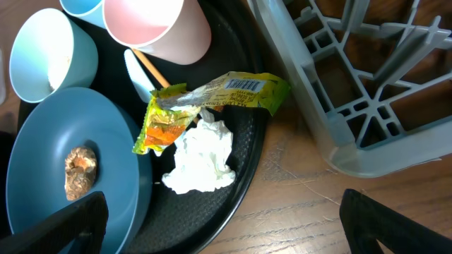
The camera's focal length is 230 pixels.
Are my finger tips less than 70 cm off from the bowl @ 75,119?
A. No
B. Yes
B
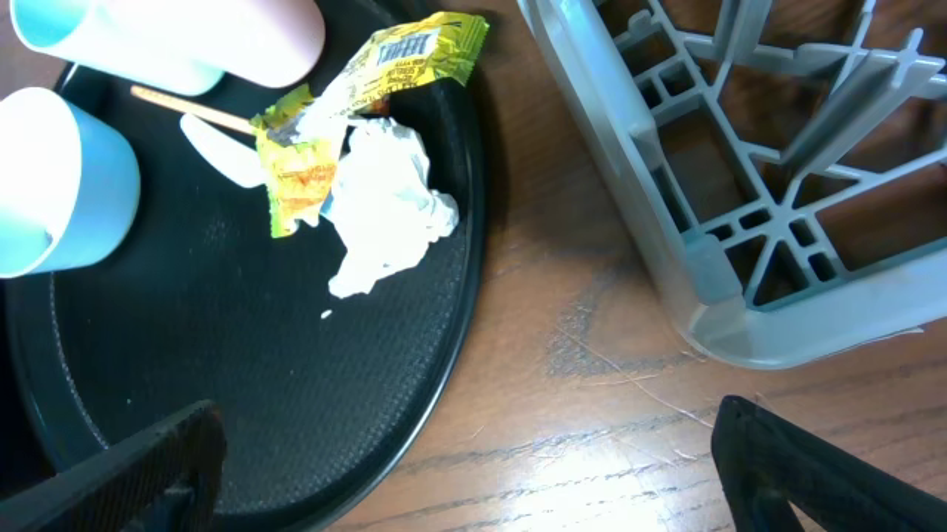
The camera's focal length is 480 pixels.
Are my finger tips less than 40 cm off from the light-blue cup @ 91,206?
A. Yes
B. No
A
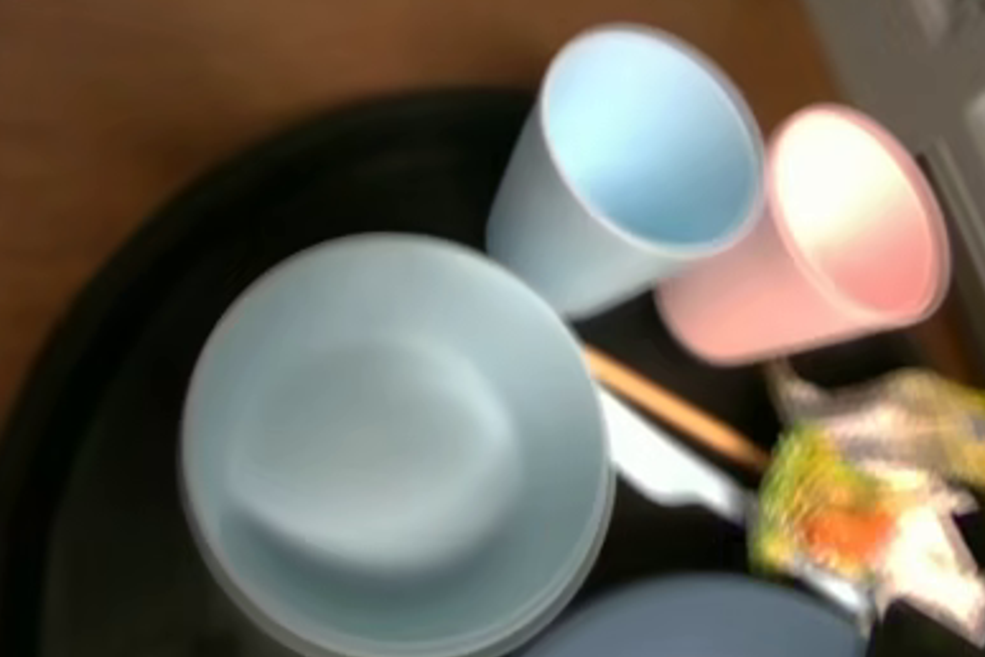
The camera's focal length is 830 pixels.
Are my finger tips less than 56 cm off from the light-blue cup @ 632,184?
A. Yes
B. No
A
